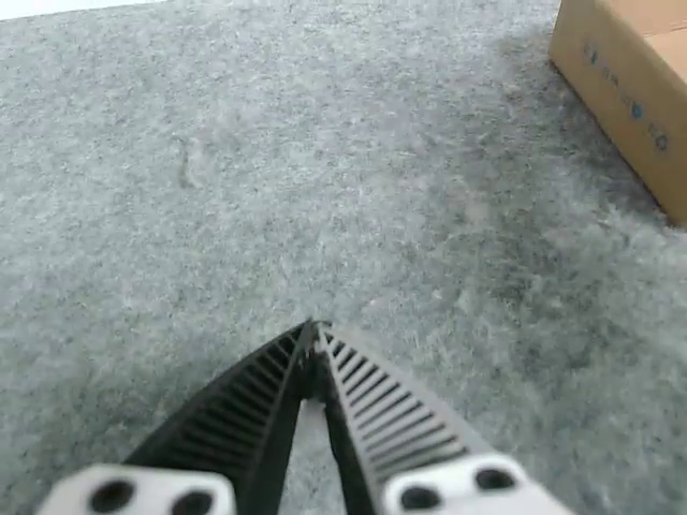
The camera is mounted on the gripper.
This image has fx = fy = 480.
Is it more than 5.4 inches from the camera to the carpet at pixel (322,160)? (yes/no)
Answer: yes
Estimate the distance from the camera to pixel (272,460). Round it.
Answer: Around 4 inches.
I'd like the distance from the camera to pixel (549,171). Round it.
Answer: 10 inches from the camera.
